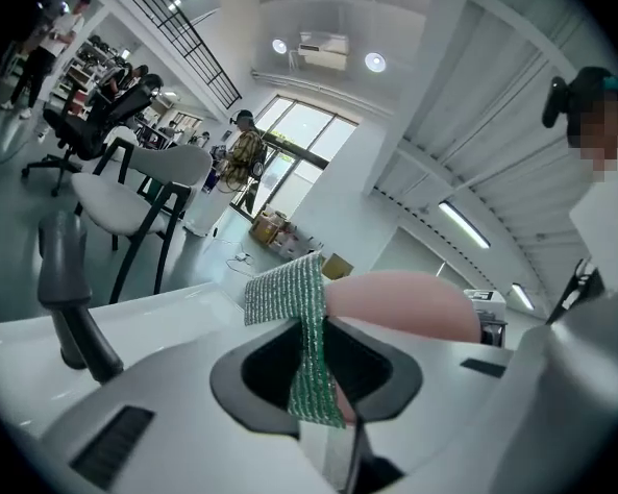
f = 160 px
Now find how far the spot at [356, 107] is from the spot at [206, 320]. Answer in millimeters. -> The distance is about 5508 millimeters.
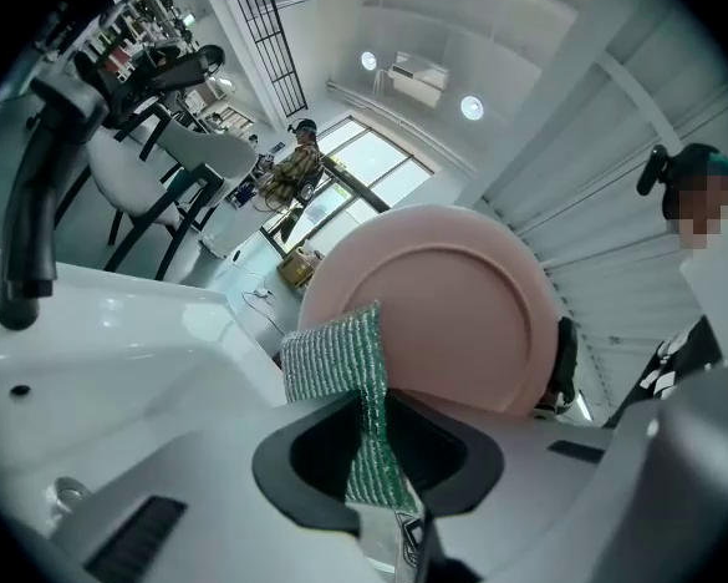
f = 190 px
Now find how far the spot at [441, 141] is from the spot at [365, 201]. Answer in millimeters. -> The distance is about 2362 millimeters.
